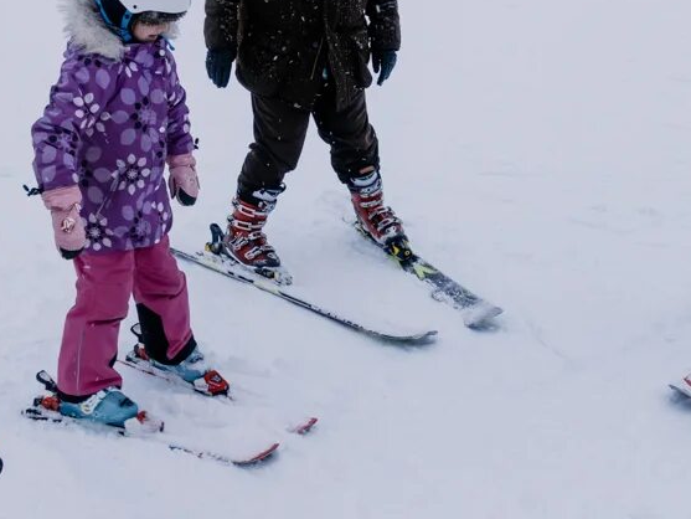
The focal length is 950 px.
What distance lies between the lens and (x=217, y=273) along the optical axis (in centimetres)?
436

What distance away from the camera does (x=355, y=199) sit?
15.1ft

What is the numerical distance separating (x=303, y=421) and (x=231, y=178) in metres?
2.61

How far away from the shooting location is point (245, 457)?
3082 mm

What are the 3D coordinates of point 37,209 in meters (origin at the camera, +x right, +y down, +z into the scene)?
(-1.67, -0.28, 5.13)

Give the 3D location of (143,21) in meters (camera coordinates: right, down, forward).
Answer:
(-0.62, -0.73, 2.86)

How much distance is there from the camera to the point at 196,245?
4.66 meters

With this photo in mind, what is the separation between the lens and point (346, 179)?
14.8ft

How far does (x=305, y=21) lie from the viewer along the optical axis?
3.93m

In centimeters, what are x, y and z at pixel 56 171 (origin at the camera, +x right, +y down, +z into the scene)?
(-85, -26, 276)

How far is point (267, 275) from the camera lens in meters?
4.31

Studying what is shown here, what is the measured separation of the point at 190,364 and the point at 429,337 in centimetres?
98

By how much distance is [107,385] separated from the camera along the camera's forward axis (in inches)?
129

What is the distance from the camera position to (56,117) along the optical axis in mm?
2819
